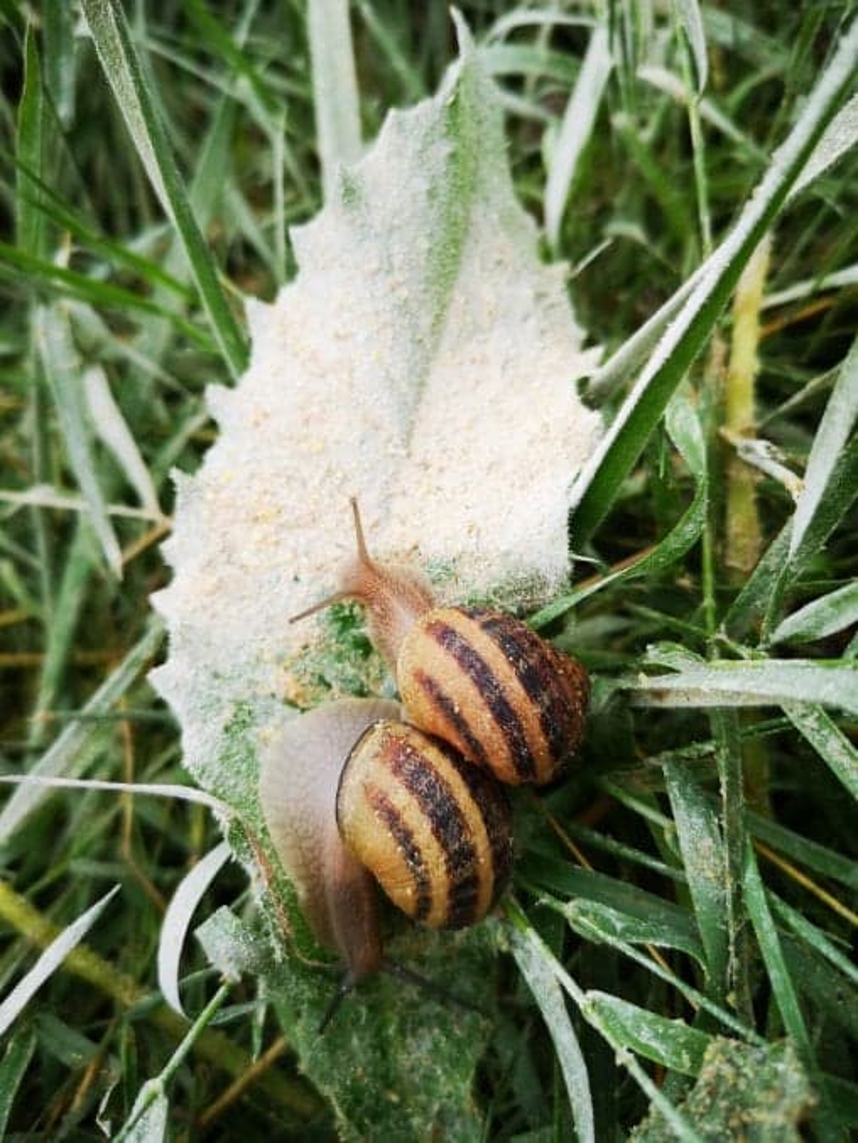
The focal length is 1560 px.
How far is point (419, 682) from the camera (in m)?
0.211
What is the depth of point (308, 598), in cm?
23.3
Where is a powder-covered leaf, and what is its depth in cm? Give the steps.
Location: (433, 483)
Endpoints: (340, 1125), (467, 36)
Size in the image = sqrt((467 - 340)^2 + (1125 - 36)^2) = 1096 px
True size ≈ 16.6 cm
Depth = focal length * true size / size in the image = 1560 * 16.6 / 1096 = 23.6 cm
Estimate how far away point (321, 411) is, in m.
0.239
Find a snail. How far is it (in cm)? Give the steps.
Location: (382, 828)
Endpoints: (287, 723), (470, 922)
Size in the image = sqrt((470 - 287)^2 + (922 - 723)^2) = 270 px
True size ≈ 3.7 cm
Depth = focal length * true size / size in the image = 1560 * 3.7 / 270 = 21.4 cm
